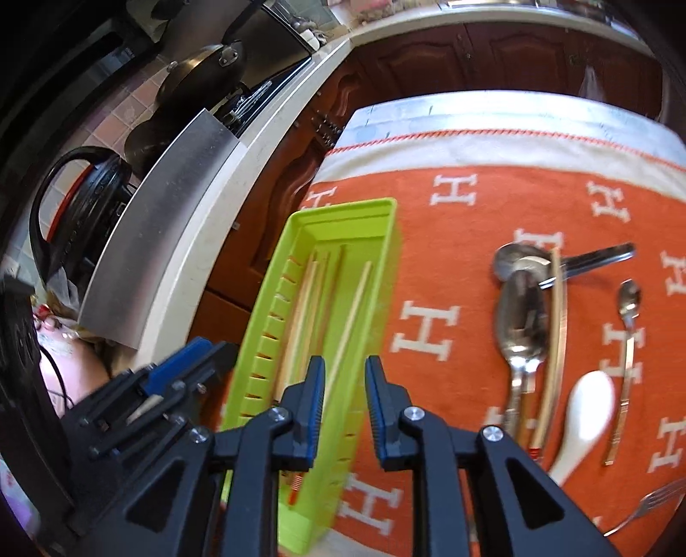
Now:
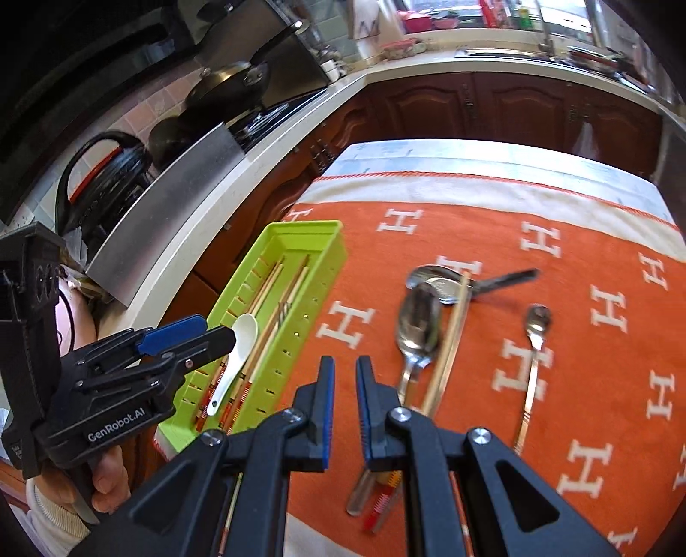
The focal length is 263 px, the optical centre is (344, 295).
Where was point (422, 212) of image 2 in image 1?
[477, 177]
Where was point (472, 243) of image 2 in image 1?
[545, 210]
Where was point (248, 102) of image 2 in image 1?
[227, 85]
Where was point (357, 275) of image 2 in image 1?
[423, 264]
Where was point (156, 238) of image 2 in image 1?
[153, 258]
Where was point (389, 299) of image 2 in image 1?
[472, 290]
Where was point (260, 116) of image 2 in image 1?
[243, 98]
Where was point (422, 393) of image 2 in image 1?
[537, 400]
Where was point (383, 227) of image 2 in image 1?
[436, 199]
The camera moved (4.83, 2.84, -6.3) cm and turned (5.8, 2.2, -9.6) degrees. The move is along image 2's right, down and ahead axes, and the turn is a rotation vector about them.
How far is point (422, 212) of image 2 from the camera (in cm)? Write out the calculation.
In image 1: (477, 177)
Lens distortion: too large to triangulate
Estimated depth ~ 30.6 cm
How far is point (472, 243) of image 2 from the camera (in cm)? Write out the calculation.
In image 1: (545, 210)
Lens distortion: too large to triangulate
Estimated depth ~ 25.5 cm
